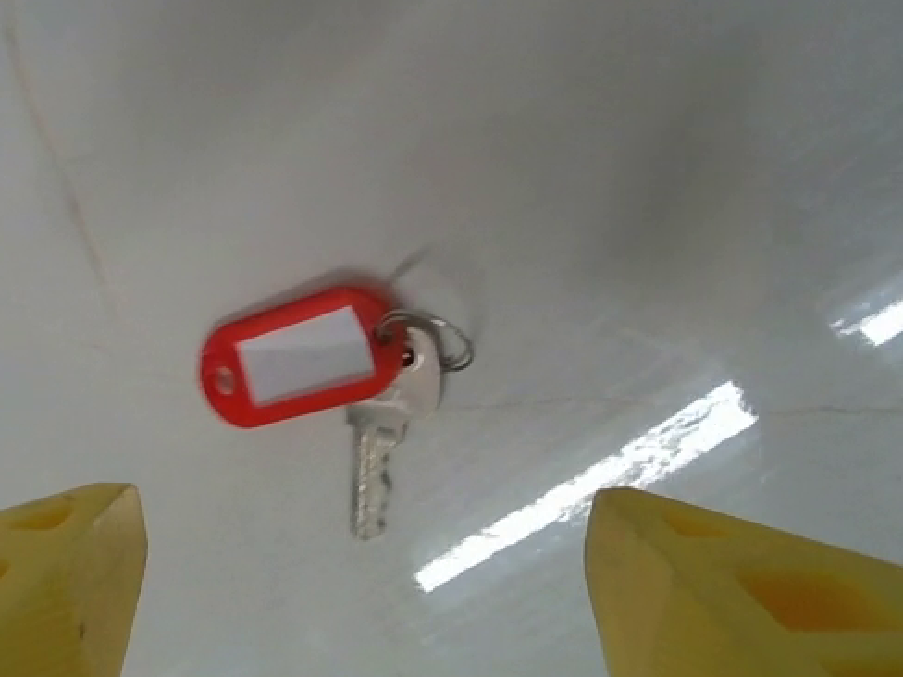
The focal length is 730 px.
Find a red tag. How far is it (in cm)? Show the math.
Position in the image: (308, 354)
Edge pixels: (287, 303), (316, 409)
Apparent span = √((316 − 287)² + (409 − 303)²) = 110 px
Physical span ≈ 2.2 cm
Distance from the camera = focal length × physical span ÷ apparent span = 730 × 2.2 ÷ 110 = 14.6 cm
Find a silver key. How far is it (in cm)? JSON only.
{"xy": [378, 418], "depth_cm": 14.6}
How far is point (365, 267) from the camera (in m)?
0.14
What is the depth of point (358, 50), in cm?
12.5
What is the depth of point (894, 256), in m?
0.10
